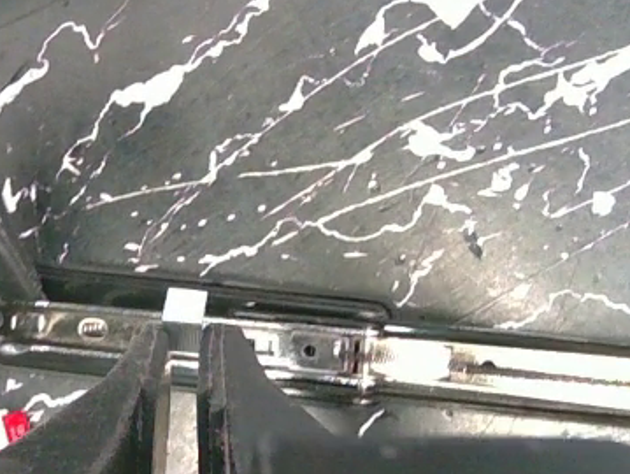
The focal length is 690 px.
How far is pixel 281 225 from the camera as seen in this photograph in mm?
237

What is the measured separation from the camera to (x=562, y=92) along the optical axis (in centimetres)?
22.8

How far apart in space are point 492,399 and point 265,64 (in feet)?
0.44

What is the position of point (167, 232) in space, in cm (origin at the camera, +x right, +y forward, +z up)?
(-5.3, 24.3, 0.2)

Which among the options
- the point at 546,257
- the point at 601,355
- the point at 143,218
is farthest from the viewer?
the point at 143,218

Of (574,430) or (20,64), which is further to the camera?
(20,64)

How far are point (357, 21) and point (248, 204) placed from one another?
0.238 ft

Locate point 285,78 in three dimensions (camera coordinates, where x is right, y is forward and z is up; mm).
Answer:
(-11, 243, 55)

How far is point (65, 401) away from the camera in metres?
0.24

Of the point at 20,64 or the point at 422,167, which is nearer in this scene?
the point at 422,167

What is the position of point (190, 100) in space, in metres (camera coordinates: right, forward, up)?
(-0.045, 0.247, 0.049)

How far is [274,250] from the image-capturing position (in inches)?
9.29

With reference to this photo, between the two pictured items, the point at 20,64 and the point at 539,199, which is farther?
the point at 20,64

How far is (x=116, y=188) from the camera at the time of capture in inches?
9.75

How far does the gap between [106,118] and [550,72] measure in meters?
0.15

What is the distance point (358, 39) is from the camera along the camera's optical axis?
9.47 inches

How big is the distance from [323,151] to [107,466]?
0.585 ft

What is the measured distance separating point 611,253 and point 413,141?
69mm

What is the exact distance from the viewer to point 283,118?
0.791 ft

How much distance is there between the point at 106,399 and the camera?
3.72 inches

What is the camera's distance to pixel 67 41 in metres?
0.26

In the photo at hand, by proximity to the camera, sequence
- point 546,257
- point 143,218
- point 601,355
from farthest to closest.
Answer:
point 143,218 → point 546,257 → point 601,355

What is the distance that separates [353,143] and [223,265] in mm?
61
